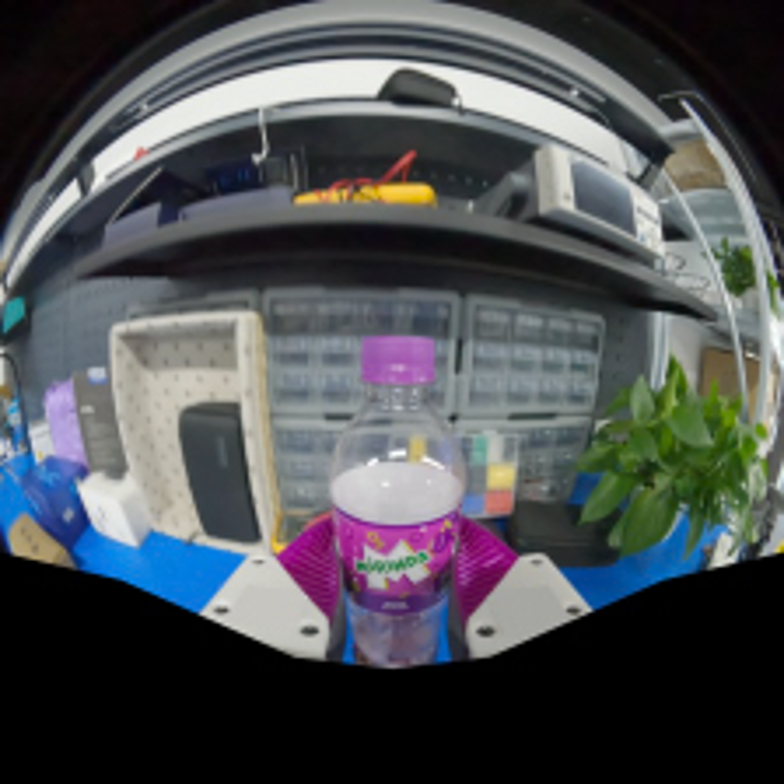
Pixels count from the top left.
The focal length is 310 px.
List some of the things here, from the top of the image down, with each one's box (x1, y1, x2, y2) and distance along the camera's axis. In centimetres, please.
1. yellow multimeter: [294, 182, 438, 206], 29.7 cm
2. clear plastic drawer organizer: [262, 287, 458, 416], 41.0 cm
3. clear plastic drawer organizer: [458, 294, 606, 416], 44.7 cm
4. black power bank: [178, 402, 262, 542], 33.2 cm
5. clear plastic drawer organizer: [455, 416, 592, 518], 43.1 cm
6. clear plastic drawer organizer: [273, 416, 427, 550], 44.9 cm
7. black case: [504, 500, 620, 567], 36.3 cm

